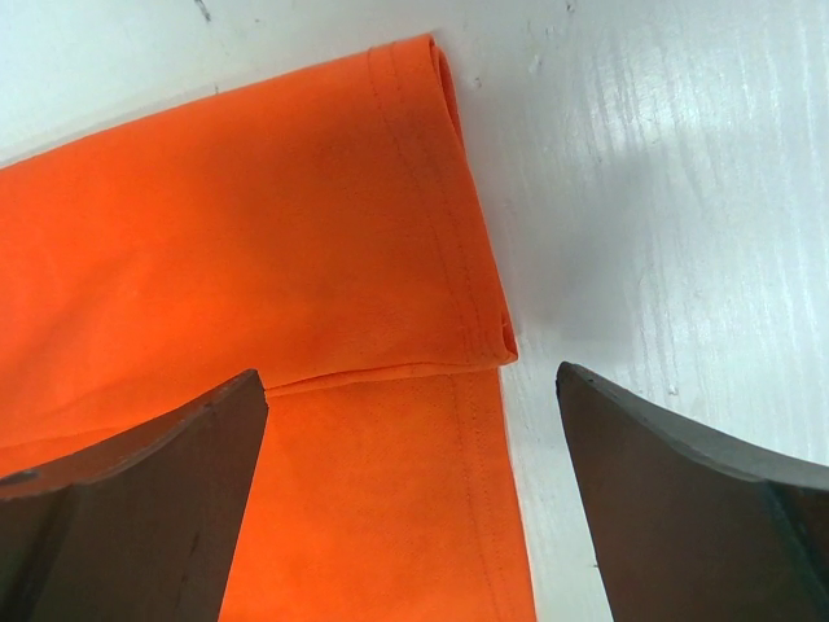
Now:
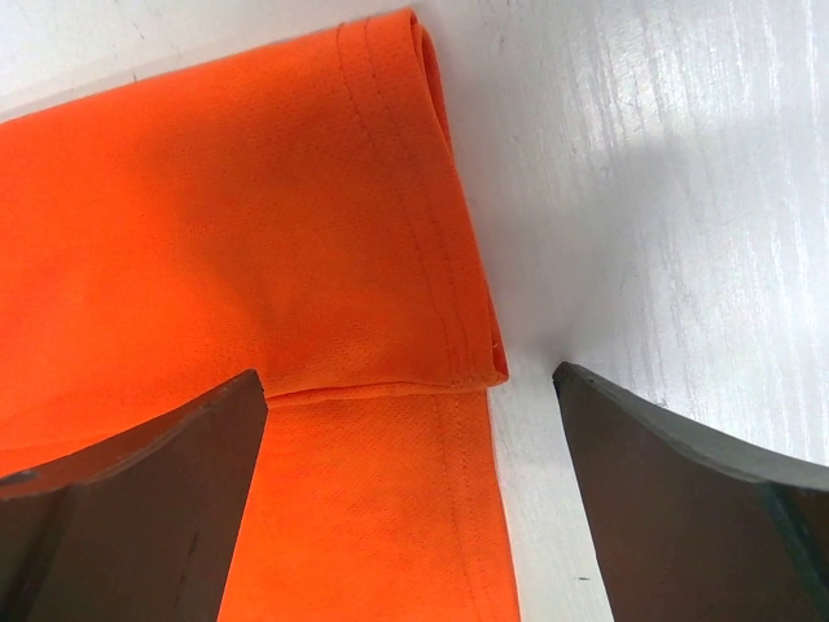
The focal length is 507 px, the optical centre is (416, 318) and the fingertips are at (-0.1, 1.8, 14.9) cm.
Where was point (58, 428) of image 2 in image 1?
[108, 414]
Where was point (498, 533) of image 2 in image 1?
[511, 513]
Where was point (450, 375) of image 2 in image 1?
[465, 353]
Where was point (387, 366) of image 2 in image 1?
[408, 348]
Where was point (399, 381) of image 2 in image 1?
[419, 362]
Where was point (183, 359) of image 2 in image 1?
[224, 346]
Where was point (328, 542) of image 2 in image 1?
[351, 525]
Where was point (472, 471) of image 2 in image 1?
[485, 450]
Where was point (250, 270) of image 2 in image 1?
[287, 263]
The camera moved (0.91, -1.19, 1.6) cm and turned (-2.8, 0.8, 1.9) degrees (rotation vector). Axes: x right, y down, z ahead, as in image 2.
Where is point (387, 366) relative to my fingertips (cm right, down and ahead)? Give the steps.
In image 1: (408, 348)
Lens distortion: small
Without the rotation = (408, 348) rotated by (2.8, -0.8, -1.9) degrees = (402, 324)
Parallax in y = 324 − 366 = -42 px
Pixels from centre = 324 − 318 = 6 px
Depth = (focal length × move down − pixels from centre × move ahead) ÷ parallax = (507 × (-1.19) − 6 × 1.6) ÷ (-42) = (-603.33 − 9.6) ÷ (-42) = -612.93 ÷ (-42) = 14.6 cm
Right of the camera = (x − centre x) × depth ÷ focal length = (387 − 416) × 14.6 ÷ 507 = -0.8 cm
Down from the camera = (y − centre y) × depth ÷ focal length = (366 − 318) × 14.6 ÷ 507 = 1.4 cm
Offset = (right, down, depth) − fingertips = (-0.8, 1.4, 14.6) − (-0.1, 1.8, 14.9) = (-0.7, -0.4, -0.3) cm
If I closed now, would that point be between the fingertips? yes
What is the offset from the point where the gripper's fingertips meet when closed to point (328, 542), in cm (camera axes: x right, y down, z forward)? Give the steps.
In image 1: (351, 525)
Lens distortion: small
Without the rotation = (351, 525) rotated by (2.8, -0.8, -1.9) degrees = (351, 499)
Parallax in y = 499 − 542 = -43 px
Pixels from centre = 499 − 318 = 181 px
Depth = (focal length × move down − pixels from centre × move ahead) ÷ parallax = (507 × (-1.19) − 181 × 1.6) ÷ (-43) = (-603.33 − 289.6) ÷ (-43) = -892.93 ÷ (-43) = 20.8 cm
Right of the camera = (x − centre x) × depth ÷ focal length = (328 − 416) × 20.8 ÷ 507 = -3.6 cm
Down from the camera = (y − centre y) × depth ÷ focal length = (542 − 318) × 20.8 ÷ 507 = 9.2 cm
Offset = (right, down, depth) − fingertips = (-3.6, 9.2, 20.8) − (-0.1, 1.8, 14.9) = (-3.5, 7.4, 5.9) cm
If I closed now, would that point be between the fingertips? no
